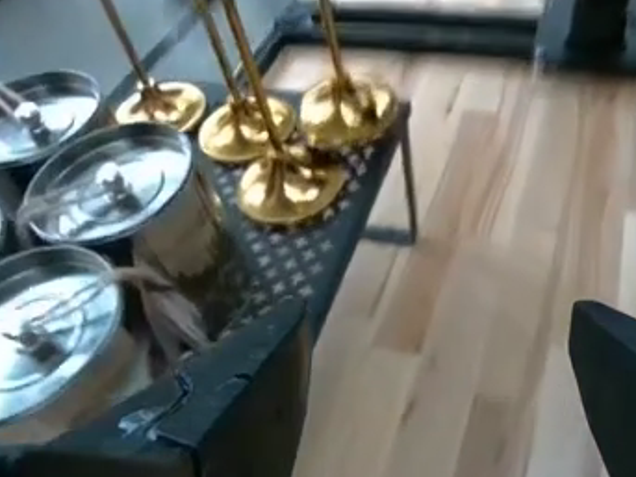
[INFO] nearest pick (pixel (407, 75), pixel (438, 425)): Pixel (438, 425)
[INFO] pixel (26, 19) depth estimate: 296.7cm
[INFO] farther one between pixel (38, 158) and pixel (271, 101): Pixel (271, 101)
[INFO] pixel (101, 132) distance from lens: 29.7cm
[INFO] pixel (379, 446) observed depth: 40.1cm
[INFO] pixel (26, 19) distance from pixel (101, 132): 310.4cm
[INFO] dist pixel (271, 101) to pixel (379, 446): 25.0cm
